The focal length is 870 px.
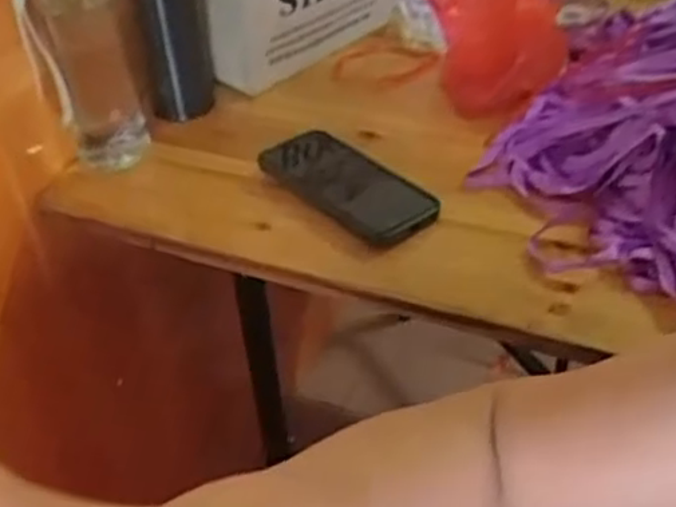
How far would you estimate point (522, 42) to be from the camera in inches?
32.96

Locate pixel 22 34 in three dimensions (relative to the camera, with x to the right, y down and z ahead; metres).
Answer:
(-0.264, -0.183, 0.727)

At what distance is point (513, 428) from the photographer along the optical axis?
373 mm

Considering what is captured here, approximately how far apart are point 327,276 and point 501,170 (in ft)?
0.606

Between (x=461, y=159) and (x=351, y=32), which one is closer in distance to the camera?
(x=461, y=159)

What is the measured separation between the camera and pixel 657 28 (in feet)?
2.614

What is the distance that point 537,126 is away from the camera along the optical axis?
0.769 meters

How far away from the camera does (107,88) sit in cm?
80.9

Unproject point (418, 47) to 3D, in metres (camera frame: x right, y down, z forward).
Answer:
(0.086, -0.222, 0.945)

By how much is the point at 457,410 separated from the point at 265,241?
0.354 m

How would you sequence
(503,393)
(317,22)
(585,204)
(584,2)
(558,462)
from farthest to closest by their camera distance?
(584,2) → (317,22) → (585,204) → (503,393) → (558,462)

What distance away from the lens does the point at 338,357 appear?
162.0 cm

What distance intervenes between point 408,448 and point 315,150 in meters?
0.708

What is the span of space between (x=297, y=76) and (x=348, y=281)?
0.980 ft

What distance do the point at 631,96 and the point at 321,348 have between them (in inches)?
36.75

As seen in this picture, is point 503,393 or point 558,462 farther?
point 503,393

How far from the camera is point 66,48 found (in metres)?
0.758

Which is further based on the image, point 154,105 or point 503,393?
point 154,105

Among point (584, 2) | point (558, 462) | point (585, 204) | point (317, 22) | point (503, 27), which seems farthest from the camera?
point (584, 2)

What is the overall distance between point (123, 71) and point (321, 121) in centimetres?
19.5

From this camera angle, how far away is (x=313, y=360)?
160.0 centimetres

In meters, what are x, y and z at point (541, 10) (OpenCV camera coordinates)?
(0.189, -0.226, 0.820)

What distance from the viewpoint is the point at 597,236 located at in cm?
67.4
